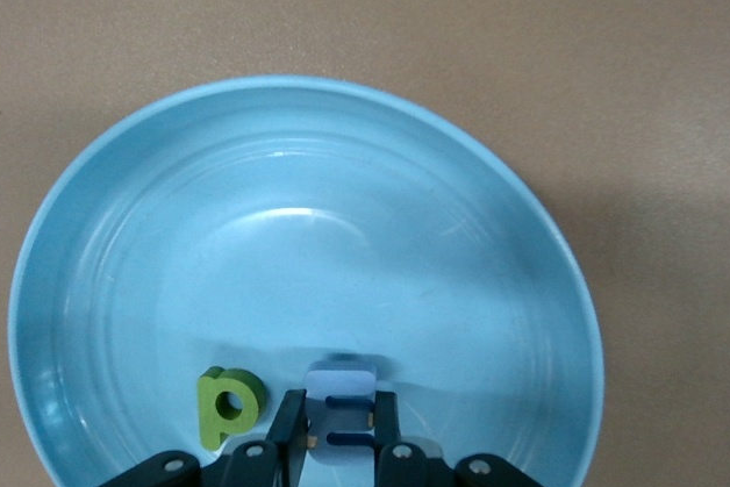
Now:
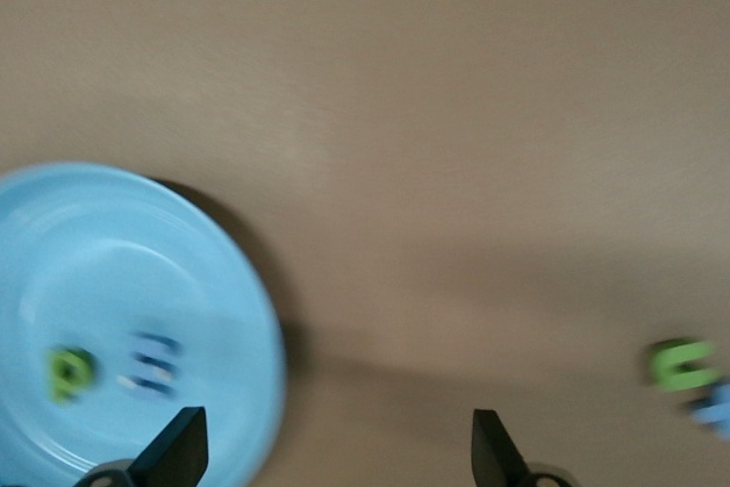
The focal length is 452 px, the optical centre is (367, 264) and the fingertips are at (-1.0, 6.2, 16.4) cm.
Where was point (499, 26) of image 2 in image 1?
out of view
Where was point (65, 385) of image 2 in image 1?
[226, 425]
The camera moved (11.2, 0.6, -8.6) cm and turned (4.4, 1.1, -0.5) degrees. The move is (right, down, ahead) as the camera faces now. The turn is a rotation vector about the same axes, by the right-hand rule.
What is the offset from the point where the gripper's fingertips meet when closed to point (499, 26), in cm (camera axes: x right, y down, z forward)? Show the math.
In image 1: out of view, so can't triangulate
Depth ≈ 21.6 cm
Right of the camera ≈ 6.4 cm
Down from the camera ≈ -11.5 cm
From the fingertips = (right, down, depth) - fingertips = (6.4, -11.5, 21.6) - (-1.0, 6.2, 16.4) = (7.4, -17.7, 5.2) cm
Is that point where the fingertips would close? no
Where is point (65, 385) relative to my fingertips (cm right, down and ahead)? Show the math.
In image 1: (226, 425)
Lens distortion: small
With the camera's turn undone = (226, 425) rotated by (-4.4, -1.1, 0.5) degrees = (210, 465)
Parallax in x = 210 - 65 = 145 px
Pixels from centre = 210 - 367 = -157 px
Depth = (focal length · move right - pixels from centre · move ahead) / parallax = (452 · 11.2 - (-157) · (-8.6)) / 145 = (5062.4 - 1350.2) / 145 = 3712.2 / 145 = 25.6 cm
Right of the camera ≈ -17.3 cm
Down from the camera ≈ 6.9 cm
From the fingertips = (right, down, depth) - fingertips = (-17.3, 6.9, 25.6) - (-1.0, 6.2, 16.4) = (-16.3, 0.7, 9.2) cm
Is that point where the fingertips would close? no
